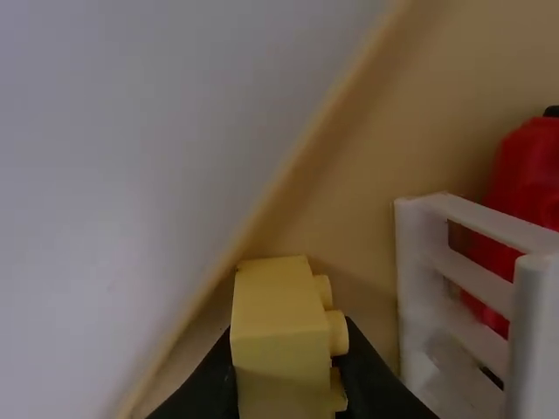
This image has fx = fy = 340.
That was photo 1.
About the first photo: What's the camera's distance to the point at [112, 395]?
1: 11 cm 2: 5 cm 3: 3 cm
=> 1: 11 cm
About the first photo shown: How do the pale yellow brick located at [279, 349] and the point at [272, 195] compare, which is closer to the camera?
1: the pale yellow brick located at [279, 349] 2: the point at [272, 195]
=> 1: the pale yellow brick located at [279, 349]
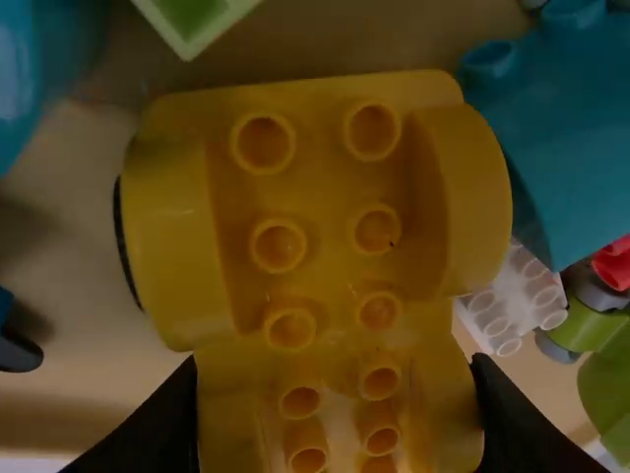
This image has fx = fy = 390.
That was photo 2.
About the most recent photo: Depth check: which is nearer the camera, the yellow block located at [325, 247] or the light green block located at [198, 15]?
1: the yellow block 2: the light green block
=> 2: the light green block
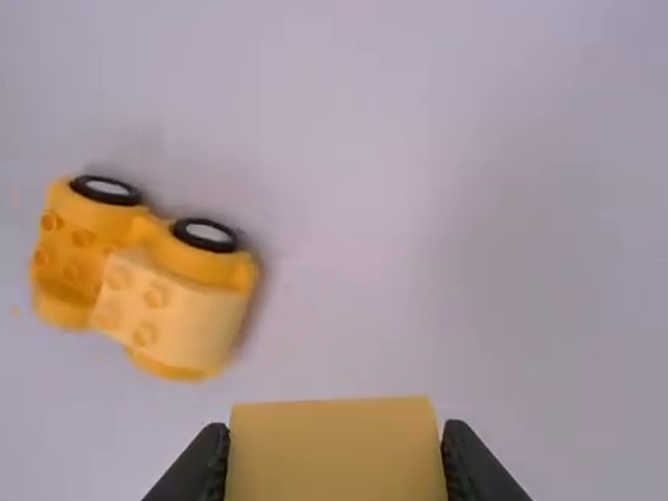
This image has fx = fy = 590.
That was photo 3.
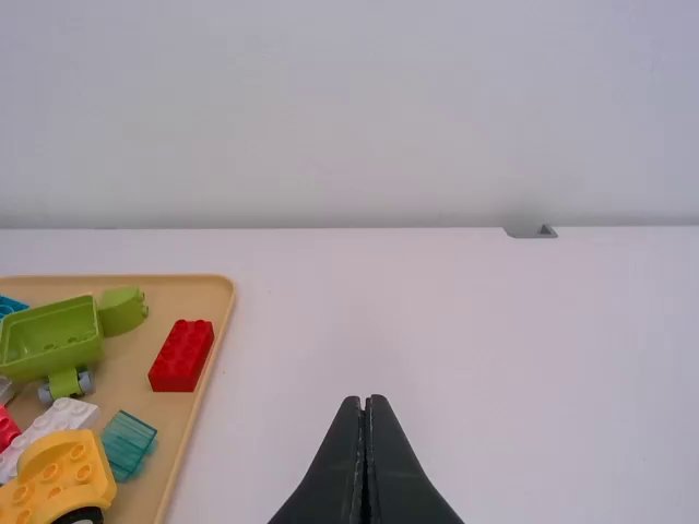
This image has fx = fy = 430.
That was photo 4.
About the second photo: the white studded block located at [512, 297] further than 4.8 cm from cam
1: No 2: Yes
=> 2: Yes
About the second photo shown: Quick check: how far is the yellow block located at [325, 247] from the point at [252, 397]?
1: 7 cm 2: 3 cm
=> 2: 3 cm
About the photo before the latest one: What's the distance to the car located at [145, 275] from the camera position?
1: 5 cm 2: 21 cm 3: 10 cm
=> 2: 21 cm
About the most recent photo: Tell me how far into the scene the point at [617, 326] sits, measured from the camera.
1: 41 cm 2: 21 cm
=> 1: 41 cm
